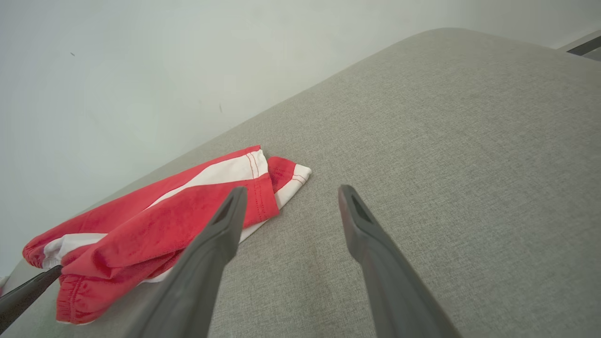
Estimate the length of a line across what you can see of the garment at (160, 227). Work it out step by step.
Actual size ≈ 23.5 cm
Edges: (60, 281), (289, 160)
Size in pixels = sqrt((289 - 60)^2 + (281 - 160)^2) = 259 px
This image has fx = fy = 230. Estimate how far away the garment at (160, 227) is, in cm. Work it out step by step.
Distance from the camera = focal length * actual size / size in pixels = 230 * 23.5 / 259 = 20.9 cm
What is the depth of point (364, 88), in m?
0.313
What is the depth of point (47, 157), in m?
0.577
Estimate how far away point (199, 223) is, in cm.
21.1
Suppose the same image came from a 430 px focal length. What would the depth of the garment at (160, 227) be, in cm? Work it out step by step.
Distance from the camera = focal length * actual size / size in pixels = 430 * 23.5 / 259 = 39.0 cm
